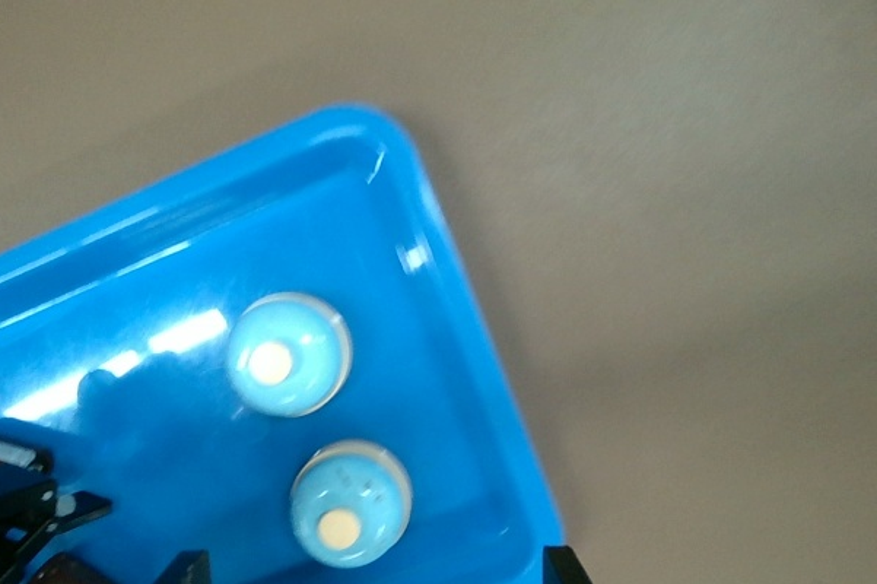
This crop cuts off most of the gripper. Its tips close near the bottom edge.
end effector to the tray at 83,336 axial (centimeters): 16
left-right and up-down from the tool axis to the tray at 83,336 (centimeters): 17 left, 5 up
